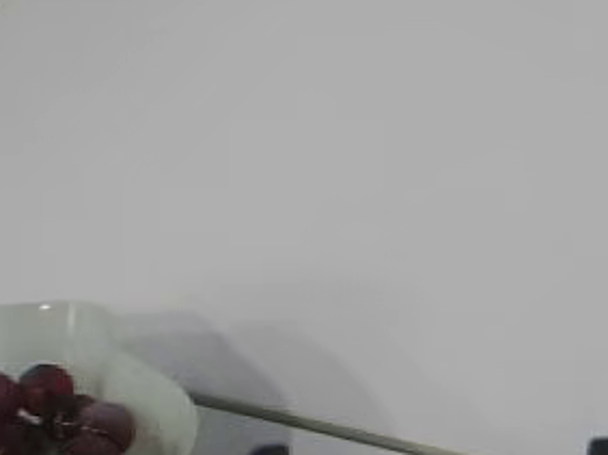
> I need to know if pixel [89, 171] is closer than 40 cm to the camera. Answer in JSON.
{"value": false}
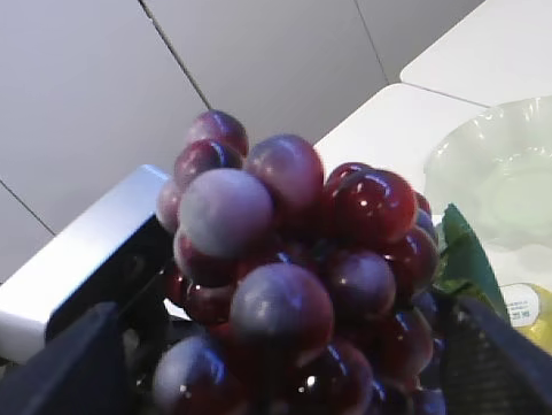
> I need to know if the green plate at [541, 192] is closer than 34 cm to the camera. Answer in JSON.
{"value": false}
